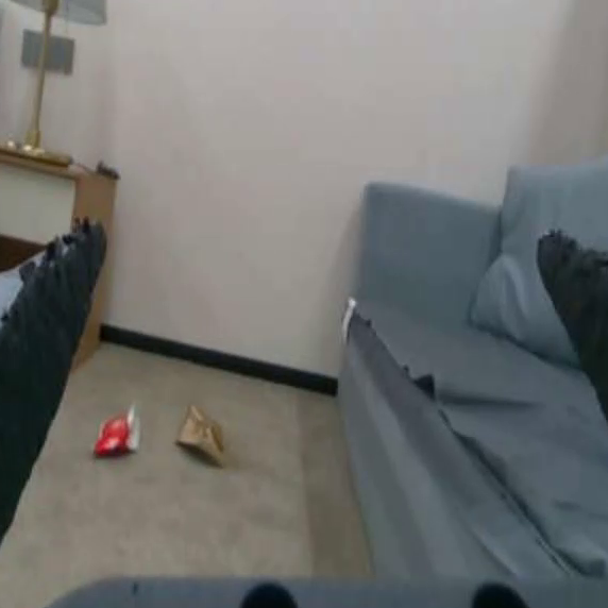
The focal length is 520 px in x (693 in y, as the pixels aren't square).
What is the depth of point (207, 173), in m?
1.81
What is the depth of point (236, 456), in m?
1.27
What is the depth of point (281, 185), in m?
1.81
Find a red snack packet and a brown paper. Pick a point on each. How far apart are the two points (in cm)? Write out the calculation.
Red snack packet: pixel (120, 434), depth: about 115.7 cm
Brown paper: pixel (201, 436), depth: about 120.9 cm
Difference in the image plane: about 17.4 cm
Depth difference = 120.9 - 115.7 = 5.2 cm
Straight-line distance = sqrt(difference in the image plane^2 + depth difference^2) = sqrt(17.4^2 + 5.2^2) = 18.2 cm
